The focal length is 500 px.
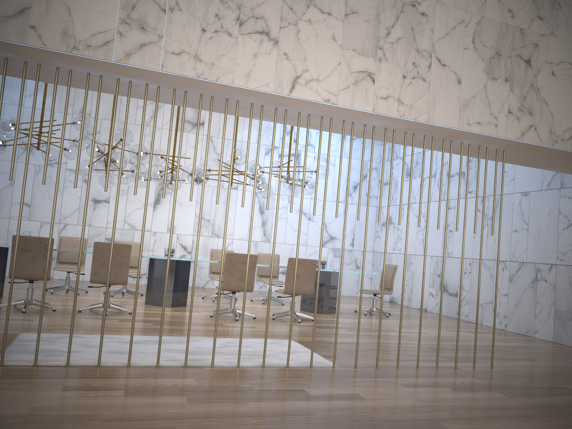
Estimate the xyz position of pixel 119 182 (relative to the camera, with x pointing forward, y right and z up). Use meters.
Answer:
(4.24, -1.43, 0.27)

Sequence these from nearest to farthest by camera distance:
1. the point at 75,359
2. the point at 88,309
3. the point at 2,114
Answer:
the point at 75,359, the point at 88,309, the point at 2,114

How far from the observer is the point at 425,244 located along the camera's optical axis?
5.23 m

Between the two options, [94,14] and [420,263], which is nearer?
[94,14]

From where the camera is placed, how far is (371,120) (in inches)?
200

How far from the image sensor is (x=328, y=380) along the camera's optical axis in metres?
4.35

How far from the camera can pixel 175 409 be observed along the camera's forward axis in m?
3.26

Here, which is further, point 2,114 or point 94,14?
point 2,114

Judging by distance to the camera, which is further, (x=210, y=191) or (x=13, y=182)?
(x=210, y=191)

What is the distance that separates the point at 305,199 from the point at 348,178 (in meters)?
8.16

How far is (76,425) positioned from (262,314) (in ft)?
17.8

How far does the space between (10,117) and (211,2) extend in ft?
17.5

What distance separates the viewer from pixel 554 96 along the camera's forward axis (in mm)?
5543

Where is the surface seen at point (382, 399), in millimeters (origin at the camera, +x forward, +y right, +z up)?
(3909, 760, -1461)

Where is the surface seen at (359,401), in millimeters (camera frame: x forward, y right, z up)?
(3797, 563, -1436)

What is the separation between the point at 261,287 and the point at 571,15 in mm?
8987

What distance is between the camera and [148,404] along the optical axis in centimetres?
333

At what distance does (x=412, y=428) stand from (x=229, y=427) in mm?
1231

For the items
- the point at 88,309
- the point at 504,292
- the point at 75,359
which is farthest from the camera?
the point at 504,292

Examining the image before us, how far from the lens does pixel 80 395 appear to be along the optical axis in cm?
339

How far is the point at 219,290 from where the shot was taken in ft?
14.7

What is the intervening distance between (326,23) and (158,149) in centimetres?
514

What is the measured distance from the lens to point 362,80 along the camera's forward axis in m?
4.75
